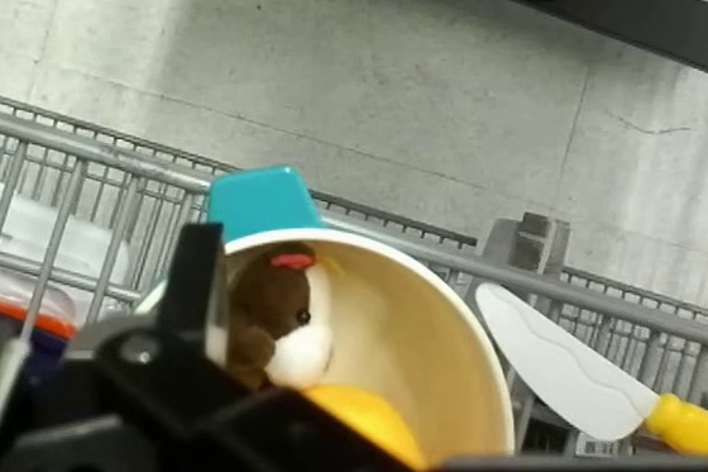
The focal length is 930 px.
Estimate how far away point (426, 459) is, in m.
0.299
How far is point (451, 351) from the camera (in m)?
0.284
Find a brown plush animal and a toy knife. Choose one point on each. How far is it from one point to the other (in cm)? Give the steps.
Brown plush animal: pixel (268, 308), depth ~ 28.4 cm
Toy knife: pixel (588, 390), depth ~ 33.3 cm
Offset in the image plane ~ 11.8 cm
Depth offset = 33.3 - 28.4 = 4.9 cm
Distance = sqrt(offset in the image plane**2 + depth offset**2) = sqrt(11.8**2 + 4.9**2) = 12.8 cm
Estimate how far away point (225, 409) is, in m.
0.101
